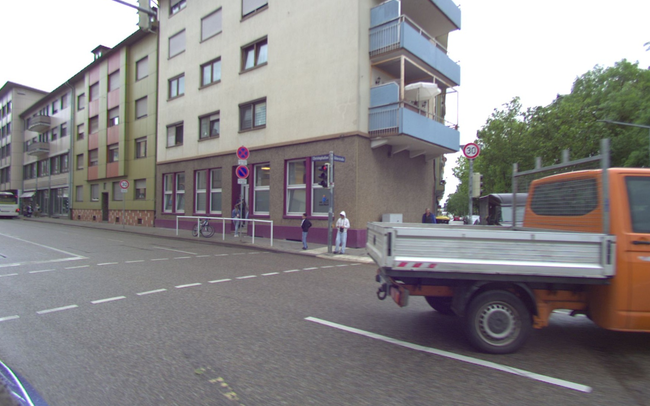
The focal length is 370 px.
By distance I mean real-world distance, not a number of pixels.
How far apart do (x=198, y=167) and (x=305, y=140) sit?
882 centimetres

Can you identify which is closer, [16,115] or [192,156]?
[192,156]

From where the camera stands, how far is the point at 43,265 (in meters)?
9.23

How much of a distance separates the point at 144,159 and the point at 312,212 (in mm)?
16796

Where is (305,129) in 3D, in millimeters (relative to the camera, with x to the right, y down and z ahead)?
(-863, -3196, 16687)

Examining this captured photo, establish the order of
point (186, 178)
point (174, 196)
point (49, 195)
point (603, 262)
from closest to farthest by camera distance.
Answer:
point (603, 262)
point (174, 196)
point (186, 178)
point (49, 195)

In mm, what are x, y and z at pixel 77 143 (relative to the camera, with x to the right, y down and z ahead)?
(-24897, -5853, 36859)

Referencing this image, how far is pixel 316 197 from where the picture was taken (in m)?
16.3

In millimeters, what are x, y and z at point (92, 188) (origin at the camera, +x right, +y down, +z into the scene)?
(-21769, -1318, 34319)

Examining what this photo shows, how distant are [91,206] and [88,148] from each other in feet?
17.3

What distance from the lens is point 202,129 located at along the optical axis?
2268 cm

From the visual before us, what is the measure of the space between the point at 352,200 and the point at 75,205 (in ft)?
112

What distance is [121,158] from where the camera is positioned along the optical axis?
2884 cm

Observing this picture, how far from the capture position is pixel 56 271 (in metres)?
8.55

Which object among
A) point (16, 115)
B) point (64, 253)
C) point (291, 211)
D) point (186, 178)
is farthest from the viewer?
point (16, 115)

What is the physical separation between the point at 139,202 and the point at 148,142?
4369 millimetres

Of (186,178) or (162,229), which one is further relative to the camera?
(186,178)

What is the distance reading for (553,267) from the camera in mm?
3620

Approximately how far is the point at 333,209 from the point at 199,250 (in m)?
5.57

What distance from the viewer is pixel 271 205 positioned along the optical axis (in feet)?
59.0

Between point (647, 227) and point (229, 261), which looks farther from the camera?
point (229, 261)

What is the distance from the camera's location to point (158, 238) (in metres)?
20.1

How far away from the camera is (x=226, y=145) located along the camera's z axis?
20413 mm
